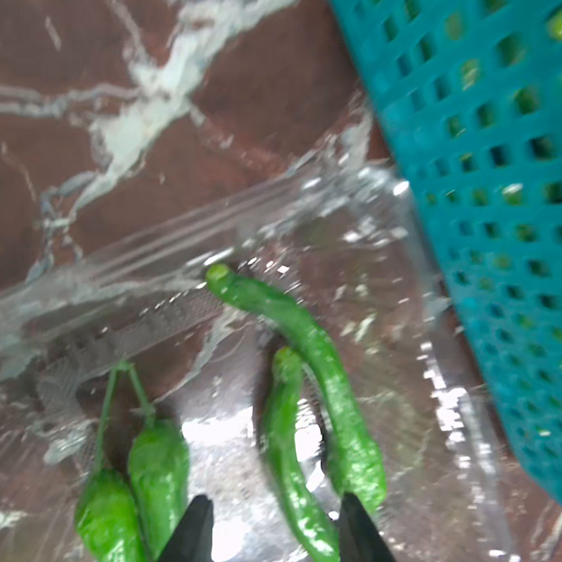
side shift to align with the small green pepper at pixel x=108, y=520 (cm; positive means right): -4.8
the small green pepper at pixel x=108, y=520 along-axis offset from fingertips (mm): 10
